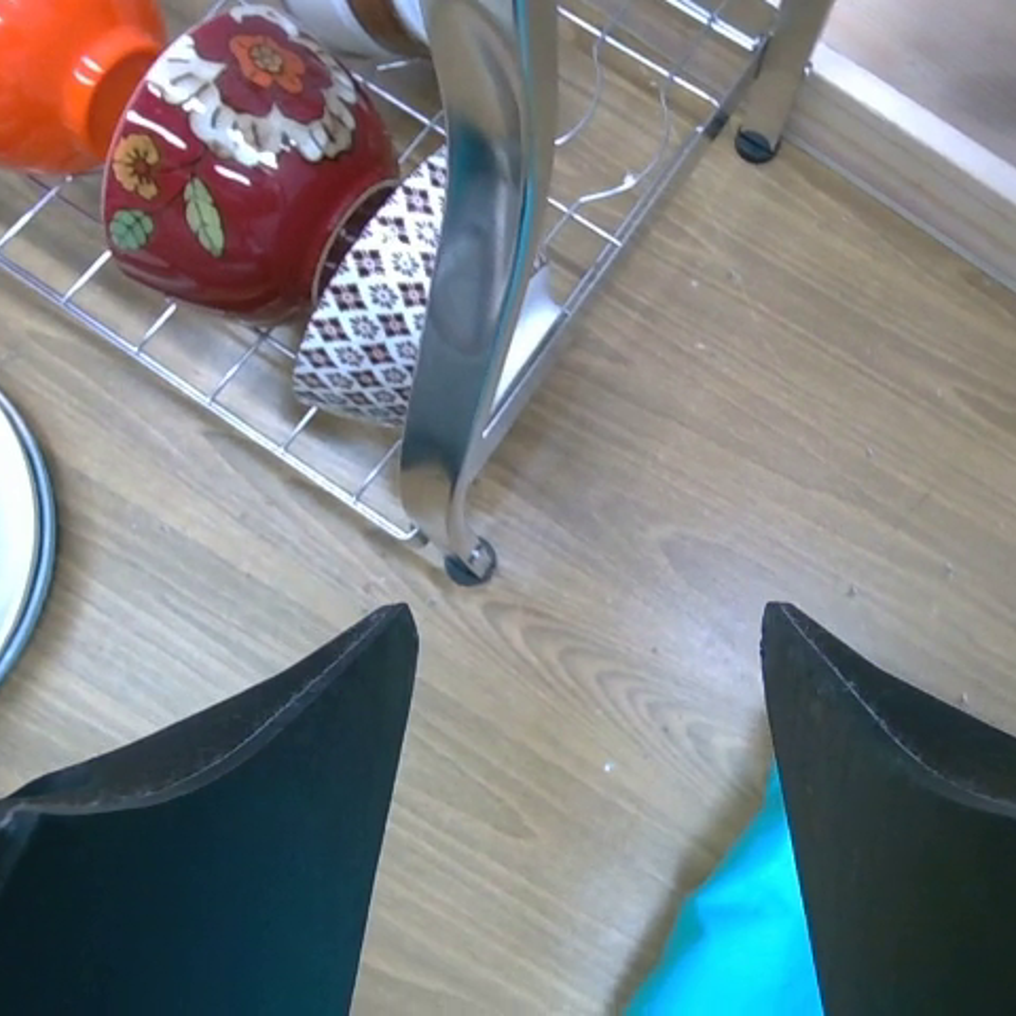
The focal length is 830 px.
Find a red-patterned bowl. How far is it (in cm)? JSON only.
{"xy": [255, 157], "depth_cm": 26.6}
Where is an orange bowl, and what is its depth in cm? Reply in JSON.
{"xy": [37, 75], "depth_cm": 30.1}
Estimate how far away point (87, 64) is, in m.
0.305
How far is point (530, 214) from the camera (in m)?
0.160
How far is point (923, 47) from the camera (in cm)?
44.2
